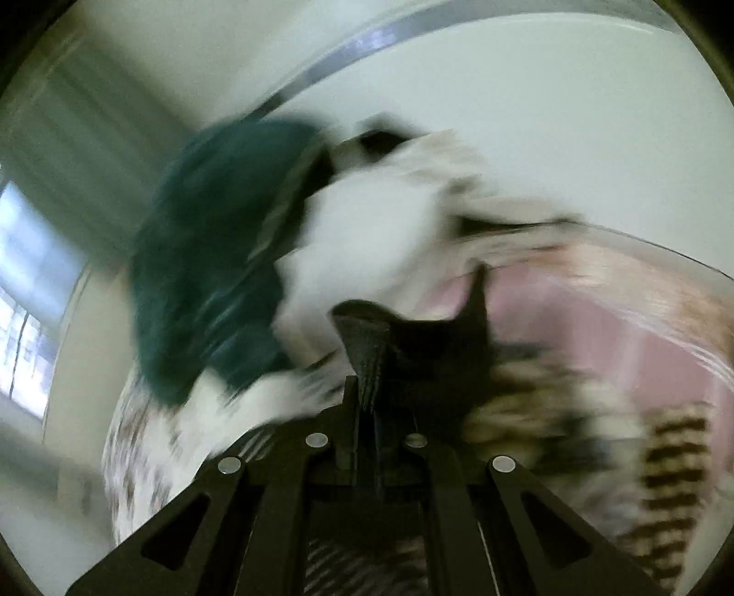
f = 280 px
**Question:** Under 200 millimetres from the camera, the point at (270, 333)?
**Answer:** No

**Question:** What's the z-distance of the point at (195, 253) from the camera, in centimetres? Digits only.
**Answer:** 50.2

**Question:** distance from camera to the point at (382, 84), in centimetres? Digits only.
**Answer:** 34.9

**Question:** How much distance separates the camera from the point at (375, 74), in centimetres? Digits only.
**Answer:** 33.7

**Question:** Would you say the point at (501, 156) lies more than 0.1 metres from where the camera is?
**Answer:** Yes

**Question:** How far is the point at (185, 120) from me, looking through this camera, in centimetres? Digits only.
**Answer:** 87.2

